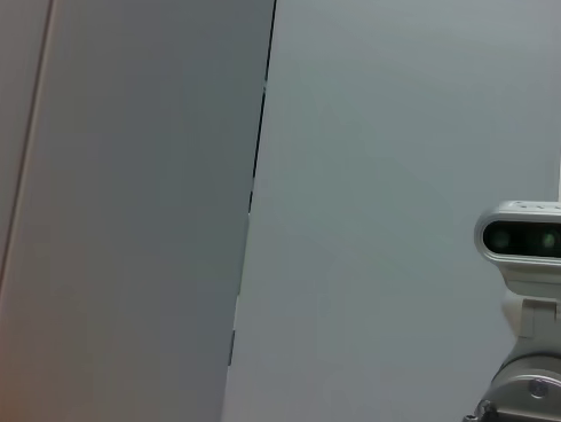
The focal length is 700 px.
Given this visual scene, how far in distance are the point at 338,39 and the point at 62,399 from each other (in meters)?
0.579

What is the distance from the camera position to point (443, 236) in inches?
34.44

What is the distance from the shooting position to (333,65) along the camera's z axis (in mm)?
940

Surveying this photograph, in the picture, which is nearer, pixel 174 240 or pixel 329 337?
pixel 174 240

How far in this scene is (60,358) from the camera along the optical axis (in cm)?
61.3

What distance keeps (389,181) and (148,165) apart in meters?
0.332

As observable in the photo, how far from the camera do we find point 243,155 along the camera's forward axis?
900 millimetres

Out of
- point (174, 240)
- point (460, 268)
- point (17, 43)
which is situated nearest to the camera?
point (17, 43)

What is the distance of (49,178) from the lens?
0.587m

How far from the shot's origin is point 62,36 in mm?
593

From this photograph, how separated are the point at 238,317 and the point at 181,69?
33.1 cm

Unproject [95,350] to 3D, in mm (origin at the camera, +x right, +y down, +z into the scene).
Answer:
(-170, 128, 656)

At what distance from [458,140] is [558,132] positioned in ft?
0.401

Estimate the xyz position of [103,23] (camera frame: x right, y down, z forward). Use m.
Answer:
(-0.161, -0.171, 0.641)

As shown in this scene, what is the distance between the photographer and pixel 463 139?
35.03 inches

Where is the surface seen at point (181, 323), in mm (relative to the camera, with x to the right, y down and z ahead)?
(-111, 126, 789)

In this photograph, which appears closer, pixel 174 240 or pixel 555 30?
pixel 174 240

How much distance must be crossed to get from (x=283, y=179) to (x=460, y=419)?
14.53 inches

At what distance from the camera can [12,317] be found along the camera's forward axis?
1.835ft

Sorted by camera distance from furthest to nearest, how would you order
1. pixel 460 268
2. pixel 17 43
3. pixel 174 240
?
1. pixel 460 268
2. pixel 174 240
3. pixel 17 43

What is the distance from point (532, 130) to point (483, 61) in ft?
0.362

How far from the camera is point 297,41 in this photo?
3.138ft

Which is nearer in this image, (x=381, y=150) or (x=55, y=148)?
(x=55, y=148)
